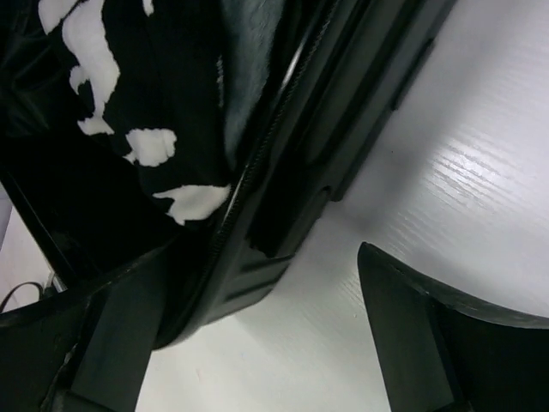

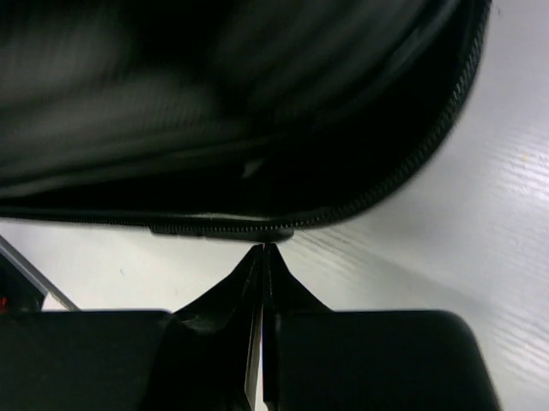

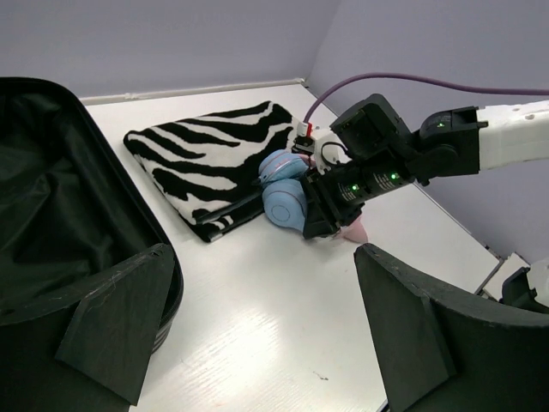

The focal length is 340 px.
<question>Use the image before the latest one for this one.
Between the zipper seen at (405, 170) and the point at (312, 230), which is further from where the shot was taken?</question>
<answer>The point at (312, 230)</answer>
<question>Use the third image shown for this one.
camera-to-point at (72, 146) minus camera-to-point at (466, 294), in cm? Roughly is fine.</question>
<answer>36 centimetres</answer>
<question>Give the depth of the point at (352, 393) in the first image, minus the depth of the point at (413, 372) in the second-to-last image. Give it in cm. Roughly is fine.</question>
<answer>19 centimetres</answer>
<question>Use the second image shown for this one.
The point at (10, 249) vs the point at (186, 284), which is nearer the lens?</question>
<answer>The point at (186, 284)</answer>
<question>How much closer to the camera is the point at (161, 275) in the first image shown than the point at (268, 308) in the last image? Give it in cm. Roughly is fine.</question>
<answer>34 centimetres</answer>
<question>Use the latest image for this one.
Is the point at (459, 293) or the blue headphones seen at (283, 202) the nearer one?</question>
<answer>The point at (459, 293)</answer>
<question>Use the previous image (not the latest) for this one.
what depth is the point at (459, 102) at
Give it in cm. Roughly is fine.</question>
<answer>18 centimetres</answer>
